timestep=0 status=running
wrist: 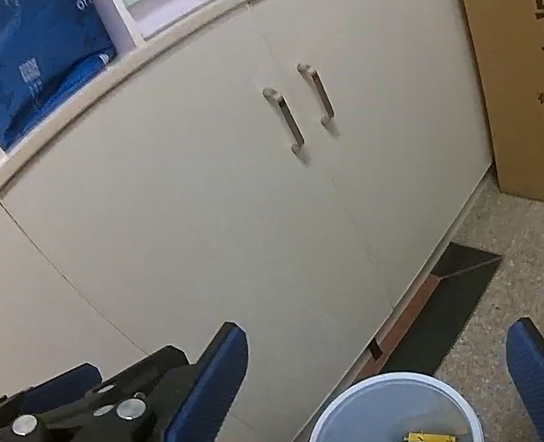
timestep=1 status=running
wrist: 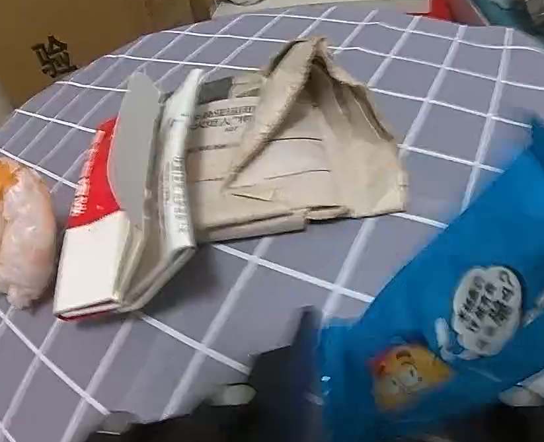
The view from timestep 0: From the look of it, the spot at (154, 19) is 51 cm from the camera.
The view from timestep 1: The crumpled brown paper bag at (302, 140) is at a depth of 17 cm.
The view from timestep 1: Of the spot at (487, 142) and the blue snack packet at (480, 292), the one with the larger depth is the spot at (487, 142).
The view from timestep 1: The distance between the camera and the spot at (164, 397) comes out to 12 cm.
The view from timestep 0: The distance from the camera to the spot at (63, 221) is 41 cm.
